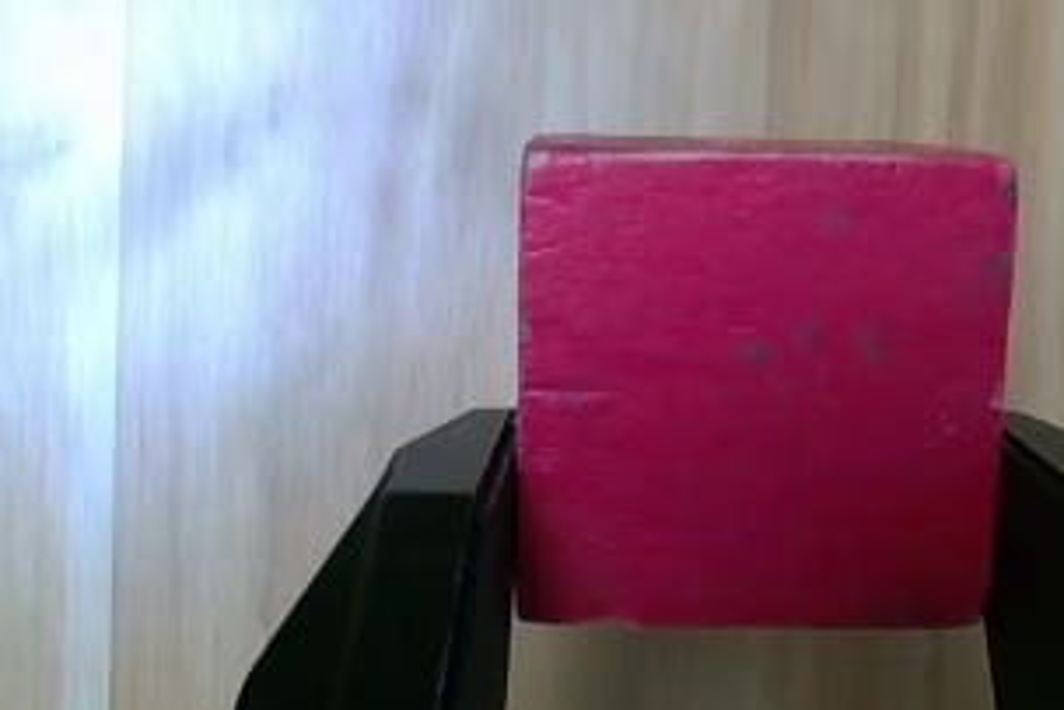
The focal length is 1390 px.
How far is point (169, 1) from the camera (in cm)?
16.6
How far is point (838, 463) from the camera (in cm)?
11.6
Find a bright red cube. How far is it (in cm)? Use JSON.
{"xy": [764, 379], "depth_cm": 11.4}
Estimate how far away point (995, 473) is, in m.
0.117
